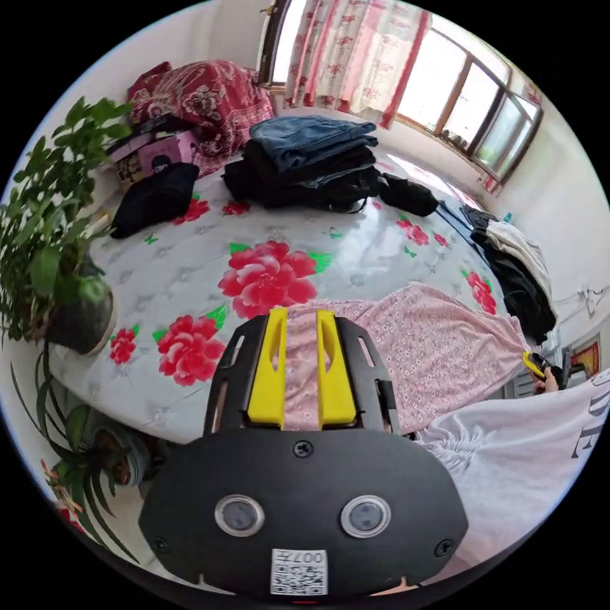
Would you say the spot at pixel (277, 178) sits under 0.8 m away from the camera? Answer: Yes
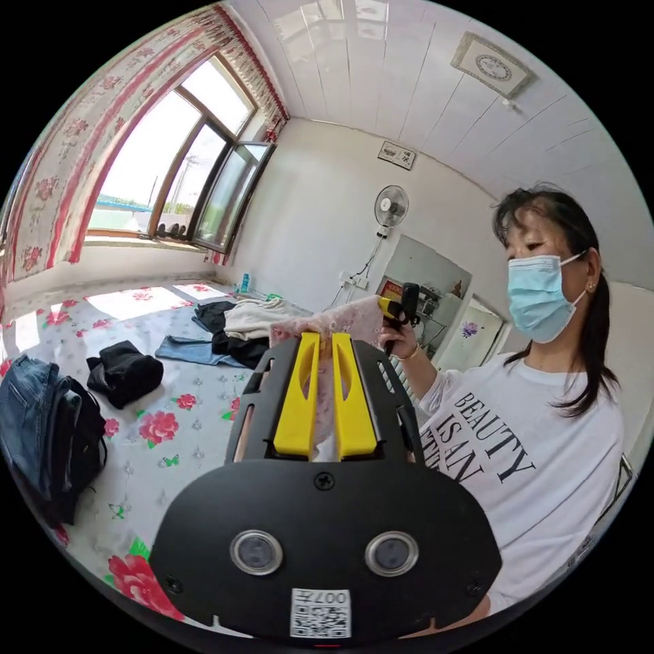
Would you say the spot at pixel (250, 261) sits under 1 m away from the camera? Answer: No
